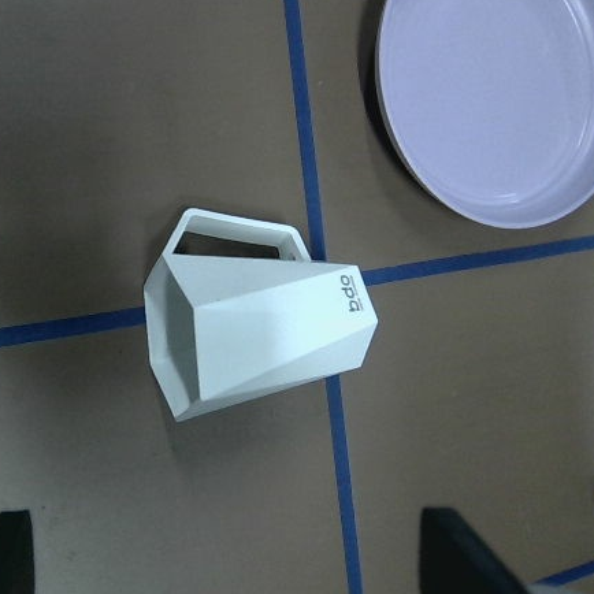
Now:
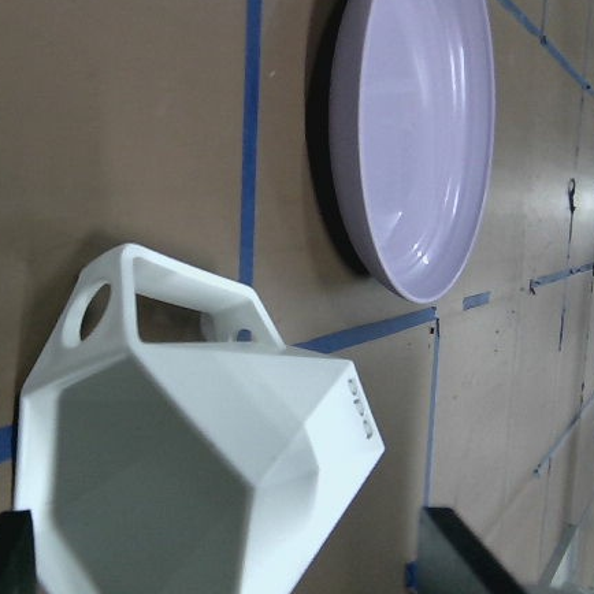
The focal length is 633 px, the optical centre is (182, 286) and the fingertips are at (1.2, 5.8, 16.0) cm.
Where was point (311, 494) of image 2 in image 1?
[261, 326]
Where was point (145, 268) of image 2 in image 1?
[207, 221]
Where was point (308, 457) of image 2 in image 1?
[260, 305]
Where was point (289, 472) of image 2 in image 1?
[236, 309]
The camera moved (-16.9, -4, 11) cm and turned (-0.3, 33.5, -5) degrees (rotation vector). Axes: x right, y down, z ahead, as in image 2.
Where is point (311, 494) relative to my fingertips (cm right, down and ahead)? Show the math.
Same point in image 1: (261, 326)
Lens distortion: small
With the camera's turn undone = (261, 326) rotated by (0.3, -33.5, 5) degrees = (-136, 316)
Disparity in x = -136 - 311 = -447 px
Pixels from centre = -136 - 182 = -318 px
Depth = (focal length * move right - pixels from centre * move ahead) / disparity = (633 * (-16.9) - (-318) * 11) / (-447) = (-10697.7 - (-3498)) / (-447) = -7199.7 / (-447) = 16.1 cm
Right of the camera = (x - centre x) * depth / focal length = (311 - 182) * 16.1 / 633 = 3.3 cm
Down from the camera = (y - centre y) * depth / focal length = (494 - 286) * 16.1 / 633 = 5.3 cm
From the fingertips = (right, down, depth) - fingertips = (3.3, 5.3, 16.1) - (1.2, 5.8, 16.0) = (2.1, -0.5, 0.1) cm
Would the fingertips close on that exact spot? maybe
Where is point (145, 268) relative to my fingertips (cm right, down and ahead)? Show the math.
Same point in image 1: (207, 221)
Lens distortion: small
With the camera's turn undone = (207, 221) rotated by (0.3, -33.5, 5) degrees = (-194, 191)
Disparity in x = -194 - 145 = -339 px
Pixels from centre = -194 - 182 = -376 px
Depth = (focal length * move right - pixels from centre * move ahead) / disparity = (633 * (-16.9) - (-376) * 11) / (-339) = (-10697.7 - (-4136)) / (-339) = -6561.7 / (-339) = 19.4 cm
Right of the camera = (x - centre x) * depth / focal length = (145 - 182) * 19.4 / 633 = -1.1 cm
Down from the camera = (y - centre y) * depth / focal length = (268 - 286) * 19.4 / 633 = -0.6 cm
From the fingertips = (right, down, depth) - fingertips = (-1.1, -0.6, 19.4) - (1.2, 5.8, 16.0) = (-2.3, -6.4, 3.4) cm
Would the fingertips close on that exact spot? no
